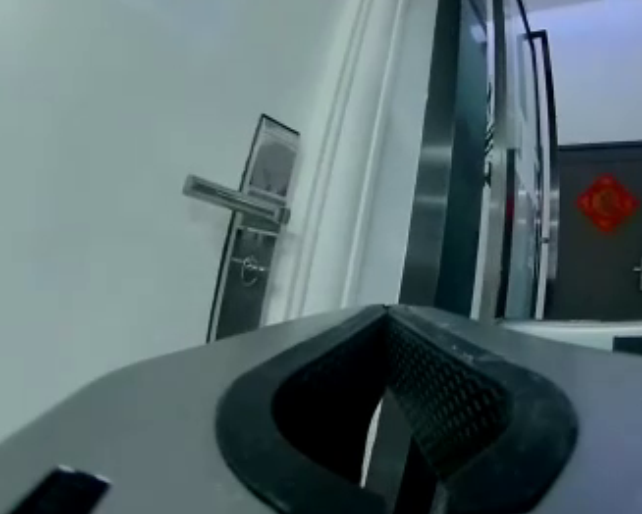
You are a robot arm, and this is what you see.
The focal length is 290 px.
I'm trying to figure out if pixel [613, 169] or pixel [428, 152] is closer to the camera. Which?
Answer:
Pixel [428, 152]
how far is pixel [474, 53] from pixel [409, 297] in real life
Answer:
About 71.6 cm
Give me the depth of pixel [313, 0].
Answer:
About 38.1 cm
